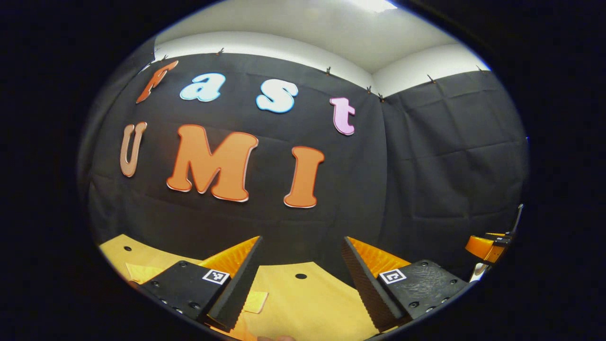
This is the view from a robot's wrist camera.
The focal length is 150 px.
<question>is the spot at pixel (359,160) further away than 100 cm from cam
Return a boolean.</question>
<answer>false</answer>
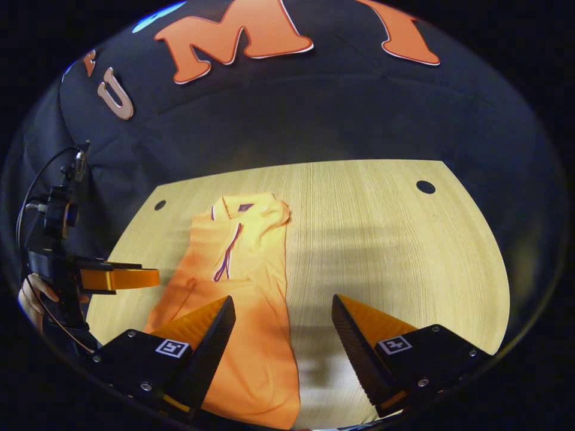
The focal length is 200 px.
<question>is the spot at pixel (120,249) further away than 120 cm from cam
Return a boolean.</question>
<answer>false</answer>
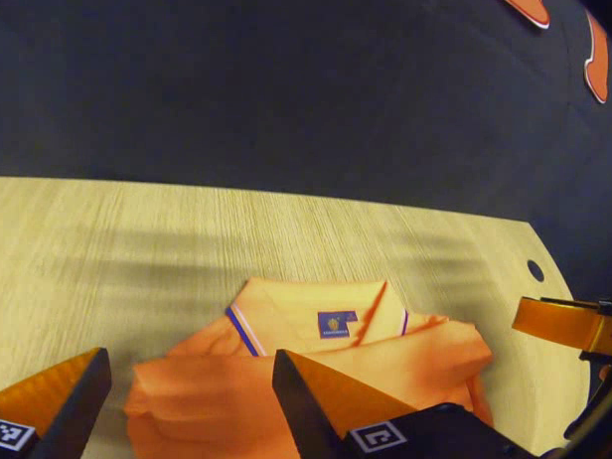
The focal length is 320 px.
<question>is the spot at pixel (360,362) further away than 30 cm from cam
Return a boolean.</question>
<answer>false</answer>
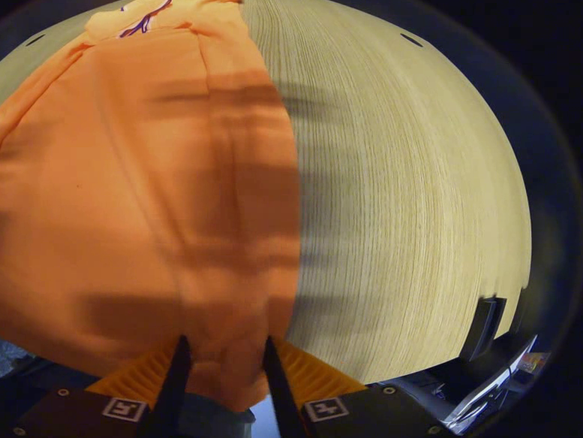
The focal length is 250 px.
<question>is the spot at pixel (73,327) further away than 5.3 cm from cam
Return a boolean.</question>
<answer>true</answer>
